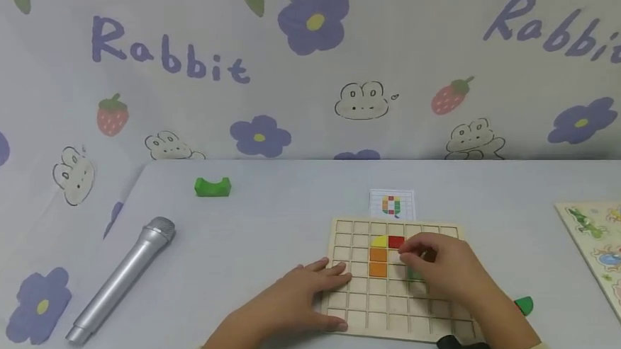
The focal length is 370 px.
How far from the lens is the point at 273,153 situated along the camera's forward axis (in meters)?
0.782

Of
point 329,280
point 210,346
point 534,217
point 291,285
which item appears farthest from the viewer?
point 534,217

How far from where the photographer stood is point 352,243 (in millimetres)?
611

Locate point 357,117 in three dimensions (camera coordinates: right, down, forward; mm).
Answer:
(86, -116, 685)

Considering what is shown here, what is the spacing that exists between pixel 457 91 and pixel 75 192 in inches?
26.05

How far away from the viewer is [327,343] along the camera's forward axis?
48.9 cm

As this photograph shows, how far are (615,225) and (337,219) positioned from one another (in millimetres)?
460

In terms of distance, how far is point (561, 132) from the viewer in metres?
0.727

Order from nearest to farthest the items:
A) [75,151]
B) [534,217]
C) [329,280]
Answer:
1. [329,280]
2. [75,151]
3. [534,217]

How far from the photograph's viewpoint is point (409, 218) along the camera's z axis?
0.649 m

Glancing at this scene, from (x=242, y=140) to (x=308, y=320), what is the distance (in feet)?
1.415

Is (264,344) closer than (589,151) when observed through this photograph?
Yes

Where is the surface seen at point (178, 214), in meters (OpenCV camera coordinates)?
(-0.244, 0.083, 0.684)

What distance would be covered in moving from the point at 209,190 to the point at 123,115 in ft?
0.725

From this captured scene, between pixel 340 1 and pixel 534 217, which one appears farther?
pixel 534 217

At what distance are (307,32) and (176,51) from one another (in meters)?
0.216

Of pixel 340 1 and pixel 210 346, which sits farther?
pixel 340 1

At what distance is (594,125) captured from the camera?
718mm

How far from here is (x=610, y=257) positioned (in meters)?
0.559

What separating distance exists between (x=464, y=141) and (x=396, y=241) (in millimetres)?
309

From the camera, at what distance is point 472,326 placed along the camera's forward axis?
0.489 meters

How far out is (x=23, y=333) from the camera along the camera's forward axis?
0.494 m

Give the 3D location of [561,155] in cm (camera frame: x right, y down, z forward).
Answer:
(54.5, -4.5, 79.9)
